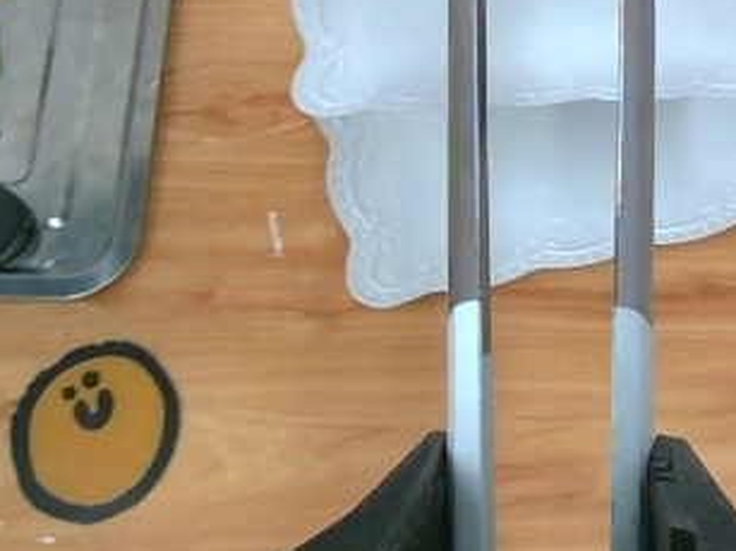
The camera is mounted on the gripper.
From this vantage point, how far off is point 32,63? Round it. Around 0.63 metres.
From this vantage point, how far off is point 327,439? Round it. Around 0.53 metres.
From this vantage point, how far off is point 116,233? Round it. Around 0.58 metres.
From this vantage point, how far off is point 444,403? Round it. Around 0.53 metres.
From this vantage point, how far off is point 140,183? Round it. Around 0.59 metres.
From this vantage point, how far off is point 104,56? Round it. Around 0.62 metres.
